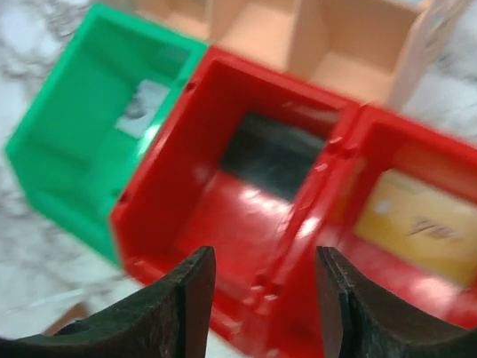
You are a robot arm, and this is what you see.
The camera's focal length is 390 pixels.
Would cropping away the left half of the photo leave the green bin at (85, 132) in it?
no
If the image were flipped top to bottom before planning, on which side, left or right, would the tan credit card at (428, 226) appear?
right
